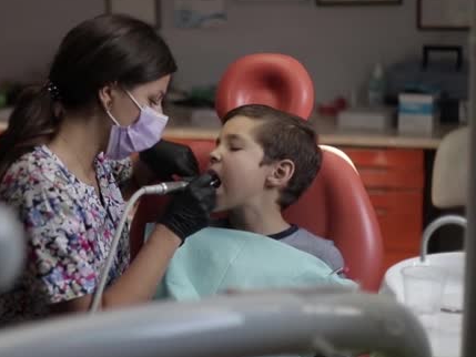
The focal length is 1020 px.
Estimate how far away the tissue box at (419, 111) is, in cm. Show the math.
Edge pixels: (416, 93), (416, 134)
Physical size ≈ 15.4 cm
Size in pixels = 134 - 93 = 41 px
Depth = focal length · physical size / size in pixels = 1020 · 15.4 / 41 = 383.1 cm
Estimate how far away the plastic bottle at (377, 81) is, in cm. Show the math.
Edge pixels: (377, 63), (375, 105)
Physical size ≈ 17.1 cm
Size in pixels = √((377 - 375)² + (105 - 63)²) = 42 px
Depth = focal length · physical size / size in pixels = 1020 · 17.1 / 42 = 415.3 cm
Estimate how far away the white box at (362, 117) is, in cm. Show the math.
Edge pixels: (336, 119), (393, 119)
Physical size ≈ 21.5 cm
Size in pixels = 393 - 336 = 57 px
Depth = focal length · physical size / size in pixels = 1020 · 21.5 / 57 = 384.7 cm
